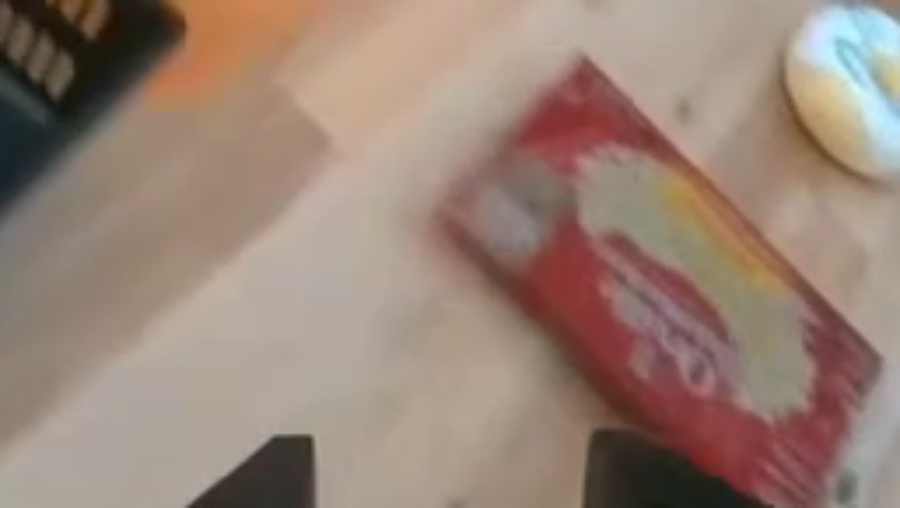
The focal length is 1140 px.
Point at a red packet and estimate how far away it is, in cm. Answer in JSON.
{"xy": [600, 225], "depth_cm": 38.1}
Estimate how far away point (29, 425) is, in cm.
28.0
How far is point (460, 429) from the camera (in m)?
0.34
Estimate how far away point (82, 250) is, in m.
0.31
